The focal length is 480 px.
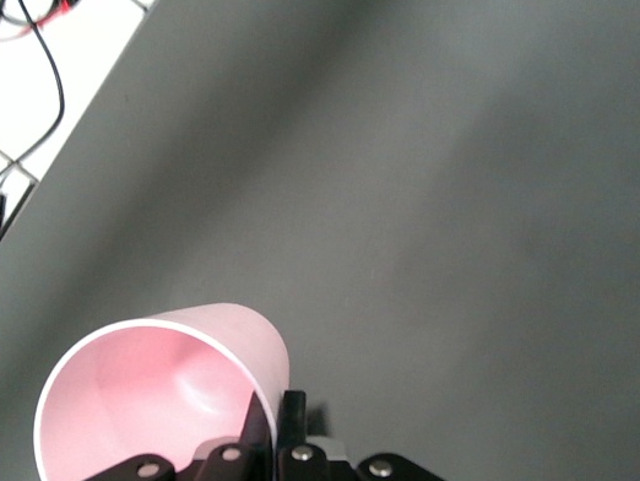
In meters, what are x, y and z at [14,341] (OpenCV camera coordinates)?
(-0.383, 0.127, 0.569)

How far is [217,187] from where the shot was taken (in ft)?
1.754

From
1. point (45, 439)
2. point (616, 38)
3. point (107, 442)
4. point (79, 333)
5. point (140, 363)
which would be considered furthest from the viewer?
point (79, 333)

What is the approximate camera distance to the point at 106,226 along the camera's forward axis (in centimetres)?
54.7

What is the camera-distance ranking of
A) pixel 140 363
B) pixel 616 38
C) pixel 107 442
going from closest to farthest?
pixel 107 442 < pixel 140 363 < pixel 616 38

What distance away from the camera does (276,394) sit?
5.90 inches

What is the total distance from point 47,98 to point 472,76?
48.0 centimetres

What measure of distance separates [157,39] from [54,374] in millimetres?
482

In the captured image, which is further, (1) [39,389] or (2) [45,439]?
(1) [39,389]

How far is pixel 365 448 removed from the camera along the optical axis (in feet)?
1.802

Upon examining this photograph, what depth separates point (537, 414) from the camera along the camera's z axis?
1.744ft

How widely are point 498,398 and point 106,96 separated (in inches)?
22.06

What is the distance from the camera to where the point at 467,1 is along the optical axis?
19.63 inches

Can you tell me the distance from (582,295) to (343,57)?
0.361 m

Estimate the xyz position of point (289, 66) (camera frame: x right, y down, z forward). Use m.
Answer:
(-0.033, -0.187, 0.517)

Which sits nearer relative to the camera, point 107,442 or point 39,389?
point 107,442

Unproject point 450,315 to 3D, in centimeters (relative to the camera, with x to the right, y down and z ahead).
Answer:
(14.4, 8.4, 52.9)

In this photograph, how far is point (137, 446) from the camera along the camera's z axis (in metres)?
0.167

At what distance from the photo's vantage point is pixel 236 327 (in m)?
0.163

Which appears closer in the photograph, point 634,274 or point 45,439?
point 45,439

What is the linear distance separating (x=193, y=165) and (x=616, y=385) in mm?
527

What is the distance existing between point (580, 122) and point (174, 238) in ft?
1.490

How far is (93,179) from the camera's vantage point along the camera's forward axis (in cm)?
54.3
